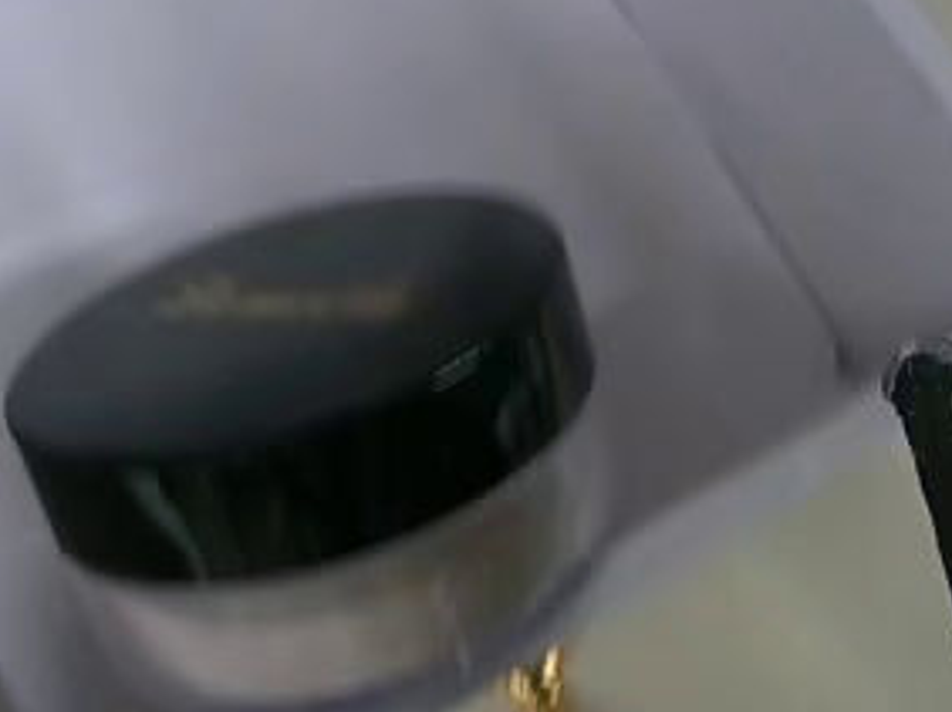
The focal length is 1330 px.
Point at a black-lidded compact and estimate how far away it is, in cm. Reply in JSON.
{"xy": [308, 450], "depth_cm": 10.1}
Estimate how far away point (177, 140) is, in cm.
17.9
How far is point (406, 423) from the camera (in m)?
0.102
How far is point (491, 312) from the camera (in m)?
0.106
